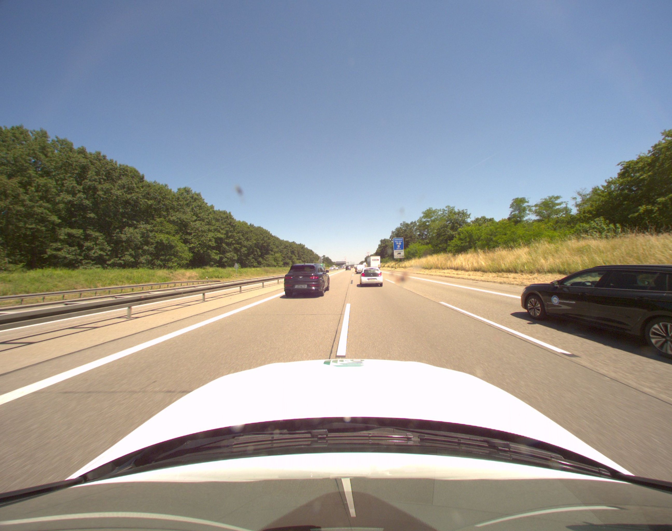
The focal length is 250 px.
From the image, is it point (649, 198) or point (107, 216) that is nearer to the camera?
point (649, 198)

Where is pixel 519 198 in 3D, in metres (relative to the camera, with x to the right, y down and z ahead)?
(26.29, -9.57, 37.01)

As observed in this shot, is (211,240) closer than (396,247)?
Yes

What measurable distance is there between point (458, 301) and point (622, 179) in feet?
78.0

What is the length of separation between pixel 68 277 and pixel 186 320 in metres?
30.6

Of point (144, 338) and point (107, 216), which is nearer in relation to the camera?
point (144, 338)

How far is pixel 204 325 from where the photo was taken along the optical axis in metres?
6.69

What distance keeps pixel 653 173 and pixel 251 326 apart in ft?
90.3

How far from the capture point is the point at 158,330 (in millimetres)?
6378

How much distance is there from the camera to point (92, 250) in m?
36.4

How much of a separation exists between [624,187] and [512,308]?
22550 millimetres

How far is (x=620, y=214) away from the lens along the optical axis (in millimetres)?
19083

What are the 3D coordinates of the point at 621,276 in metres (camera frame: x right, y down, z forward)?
(5.35, 0.23, 4.78)

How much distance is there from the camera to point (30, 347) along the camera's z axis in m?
5.20

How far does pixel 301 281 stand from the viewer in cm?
1035

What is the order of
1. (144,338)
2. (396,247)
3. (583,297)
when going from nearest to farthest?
(583,297) < (144,338) < (396,247)

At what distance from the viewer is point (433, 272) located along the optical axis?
119 feet

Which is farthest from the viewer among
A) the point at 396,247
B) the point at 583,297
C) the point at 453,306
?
the point at 396,247

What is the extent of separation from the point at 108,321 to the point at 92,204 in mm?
43243

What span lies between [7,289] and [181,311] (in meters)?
24.3

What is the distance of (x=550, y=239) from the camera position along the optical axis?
62.6 feet

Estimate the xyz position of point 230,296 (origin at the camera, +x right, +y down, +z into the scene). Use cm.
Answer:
(-610, 177, 1390)

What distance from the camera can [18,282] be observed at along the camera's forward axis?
72.8ft
